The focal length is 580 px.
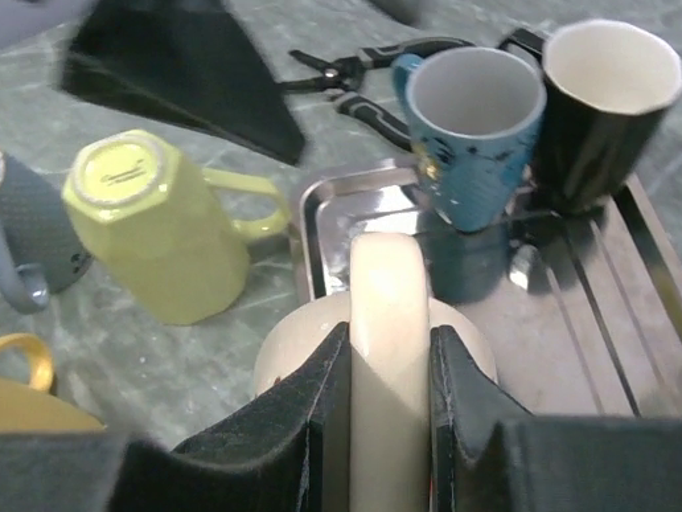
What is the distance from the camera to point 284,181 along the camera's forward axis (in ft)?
1.477

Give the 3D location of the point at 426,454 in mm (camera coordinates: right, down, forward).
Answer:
(18, 41, 117)

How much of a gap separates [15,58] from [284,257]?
33.7 centimetres

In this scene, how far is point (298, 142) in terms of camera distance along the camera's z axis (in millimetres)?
203

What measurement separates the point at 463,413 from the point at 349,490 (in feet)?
0.145

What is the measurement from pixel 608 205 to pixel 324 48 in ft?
0.934

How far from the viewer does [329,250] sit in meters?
0.412

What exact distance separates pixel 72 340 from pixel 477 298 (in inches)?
10.63

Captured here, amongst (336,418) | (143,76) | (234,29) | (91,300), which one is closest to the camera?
(336,418)

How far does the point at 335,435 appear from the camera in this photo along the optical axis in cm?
10.5

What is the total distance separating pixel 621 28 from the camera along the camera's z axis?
0.341m

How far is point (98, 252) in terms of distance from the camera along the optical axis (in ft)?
1.090

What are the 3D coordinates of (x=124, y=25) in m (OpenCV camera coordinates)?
(-0.066, -0.071, 0.188)

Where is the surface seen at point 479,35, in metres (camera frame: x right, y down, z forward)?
(0.127, -0.202, 0.514)

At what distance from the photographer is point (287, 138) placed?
0.661 ft

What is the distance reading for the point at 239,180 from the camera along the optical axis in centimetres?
36.4

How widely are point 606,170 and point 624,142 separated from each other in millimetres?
26

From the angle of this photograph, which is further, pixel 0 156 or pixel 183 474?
pixel 0 156

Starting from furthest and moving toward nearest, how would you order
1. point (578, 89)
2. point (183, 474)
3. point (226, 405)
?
point (226, 405) > point (578, 89) > point (183, 474)

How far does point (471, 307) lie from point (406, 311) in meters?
0.261

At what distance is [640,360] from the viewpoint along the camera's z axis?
34.3cm

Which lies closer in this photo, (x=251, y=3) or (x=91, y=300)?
(x=91, y=300)
